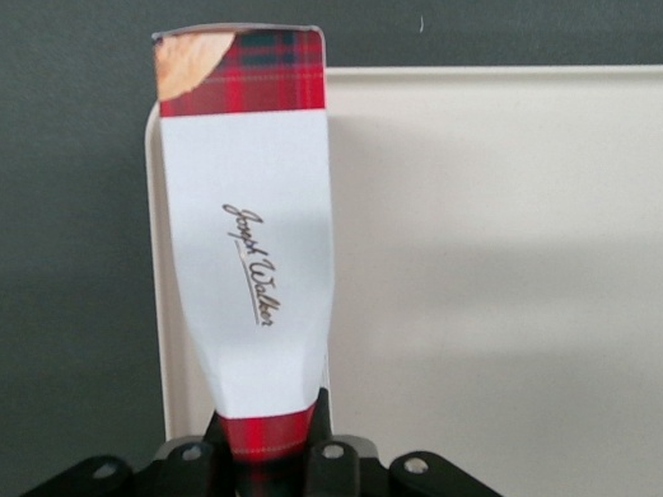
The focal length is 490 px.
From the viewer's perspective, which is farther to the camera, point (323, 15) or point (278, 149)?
point (323, 15)

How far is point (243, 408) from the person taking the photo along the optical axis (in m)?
0.120

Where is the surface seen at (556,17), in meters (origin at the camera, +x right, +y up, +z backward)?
(0.107, 0.110, -0.238)

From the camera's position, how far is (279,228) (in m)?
0.113

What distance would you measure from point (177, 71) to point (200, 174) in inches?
0.86

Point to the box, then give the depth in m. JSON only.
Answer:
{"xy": [246, 256], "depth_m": 0.114}

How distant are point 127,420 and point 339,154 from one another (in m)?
0.175

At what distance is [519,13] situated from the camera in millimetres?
237

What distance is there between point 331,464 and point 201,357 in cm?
4.0

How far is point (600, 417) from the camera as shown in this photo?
0.869ft

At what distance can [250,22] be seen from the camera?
9.07 inches

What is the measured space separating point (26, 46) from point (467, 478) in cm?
25.4

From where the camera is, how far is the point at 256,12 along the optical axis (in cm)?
22.9

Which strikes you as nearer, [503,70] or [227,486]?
[227,486]

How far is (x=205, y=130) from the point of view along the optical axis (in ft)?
0.347

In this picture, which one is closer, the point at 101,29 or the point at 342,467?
the point at 342,467

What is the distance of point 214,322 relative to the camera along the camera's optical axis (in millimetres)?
116

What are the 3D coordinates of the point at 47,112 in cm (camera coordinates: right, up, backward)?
(-13.6, 6.5, -22.9)
